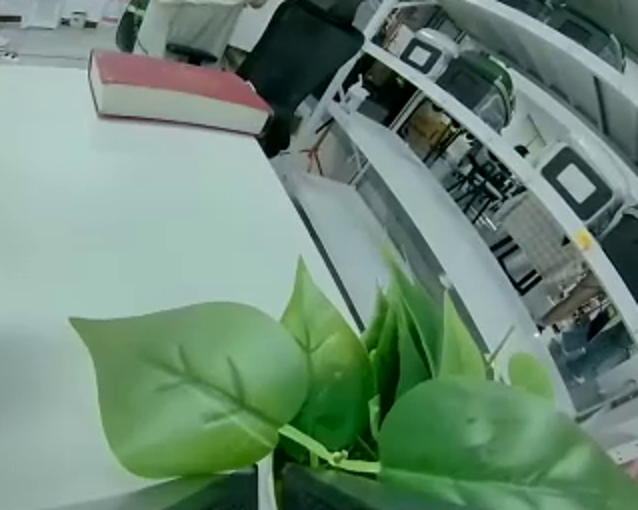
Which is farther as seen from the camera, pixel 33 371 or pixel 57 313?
pixel 57 313

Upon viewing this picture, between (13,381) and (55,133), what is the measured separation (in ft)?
0.996

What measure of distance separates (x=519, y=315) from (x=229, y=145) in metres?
1.350

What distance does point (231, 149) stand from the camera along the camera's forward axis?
0.449 meters

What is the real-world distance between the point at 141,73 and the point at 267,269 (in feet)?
1.165

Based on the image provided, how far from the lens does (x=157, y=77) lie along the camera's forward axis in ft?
1.276

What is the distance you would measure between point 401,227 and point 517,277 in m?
1.607

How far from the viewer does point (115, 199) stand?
26.0 centimetres

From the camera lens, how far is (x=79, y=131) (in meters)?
0.298

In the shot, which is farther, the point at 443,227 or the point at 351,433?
the point at 443,227

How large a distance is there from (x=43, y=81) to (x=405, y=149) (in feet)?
6.218

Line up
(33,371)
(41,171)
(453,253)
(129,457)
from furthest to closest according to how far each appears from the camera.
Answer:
(453,253), (41,171), (33,371), (129,457)

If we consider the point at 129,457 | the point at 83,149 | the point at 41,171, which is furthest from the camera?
the point at 83,149

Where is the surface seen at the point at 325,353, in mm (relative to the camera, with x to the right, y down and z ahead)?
(3, 37, 112)

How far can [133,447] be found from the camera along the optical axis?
7.4cm

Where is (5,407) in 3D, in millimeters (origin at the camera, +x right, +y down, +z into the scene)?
(-182, 80, 103)

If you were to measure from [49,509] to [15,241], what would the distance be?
20.3cm

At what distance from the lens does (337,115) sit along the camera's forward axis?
5.361 ft

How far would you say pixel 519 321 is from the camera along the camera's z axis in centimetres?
119.2

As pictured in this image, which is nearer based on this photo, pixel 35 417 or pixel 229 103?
pixel 35 417

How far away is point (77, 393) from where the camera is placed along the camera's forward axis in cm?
13.6

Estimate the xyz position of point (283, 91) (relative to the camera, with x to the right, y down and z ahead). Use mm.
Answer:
(-135, -708, 1256)

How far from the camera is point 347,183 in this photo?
2.365 meters
